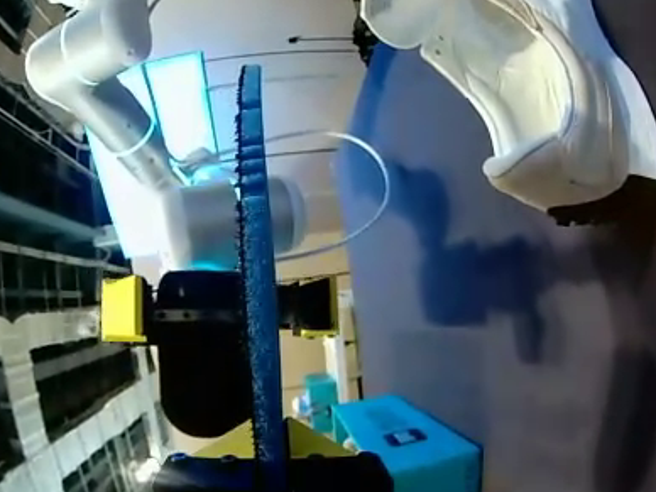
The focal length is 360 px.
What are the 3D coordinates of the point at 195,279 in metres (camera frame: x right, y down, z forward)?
(-0.087, 0.022, 0.223)

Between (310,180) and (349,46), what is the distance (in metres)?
1.079

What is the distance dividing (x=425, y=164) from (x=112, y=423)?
6691 millimetres

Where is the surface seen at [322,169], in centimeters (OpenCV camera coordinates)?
(-3.0, -48.7, 225.7)

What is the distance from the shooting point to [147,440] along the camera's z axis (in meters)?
5.735

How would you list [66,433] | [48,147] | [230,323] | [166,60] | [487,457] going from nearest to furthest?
[230,323] → [487,457] → [166,60] → [66,433] → [48,147]

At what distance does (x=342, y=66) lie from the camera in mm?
2312

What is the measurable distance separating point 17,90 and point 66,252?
3.111 m

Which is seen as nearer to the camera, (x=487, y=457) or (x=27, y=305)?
(x=487, y=457)

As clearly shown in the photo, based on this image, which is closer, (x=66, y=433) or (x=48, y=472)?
(x=48, y=472)

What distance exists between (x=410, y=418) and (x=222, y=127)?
212.4 cm

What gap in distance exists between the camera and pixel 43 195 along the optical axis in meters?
4.319

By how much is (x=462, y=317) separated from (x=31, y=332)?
569.5cm

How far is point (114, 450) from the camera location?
4.727 m

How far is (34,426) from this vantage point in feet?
10.596

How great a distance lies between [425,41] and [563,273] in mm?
206

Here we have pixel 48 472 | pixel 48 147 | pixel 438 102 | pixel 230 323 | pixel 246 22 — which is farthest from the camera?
pixel 48 147

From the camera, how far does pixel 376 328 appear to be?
84.3cm

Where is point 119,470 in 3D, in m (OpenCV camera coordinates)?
(-3.659, 4.029, 4.673)

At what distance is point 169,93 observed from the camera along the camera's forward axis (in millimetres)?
1474

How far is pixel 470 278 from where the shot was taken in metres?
0.410

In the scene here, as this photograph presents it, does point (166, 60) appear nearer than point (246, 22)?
Yes

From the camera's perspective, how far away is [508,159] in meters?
0.155
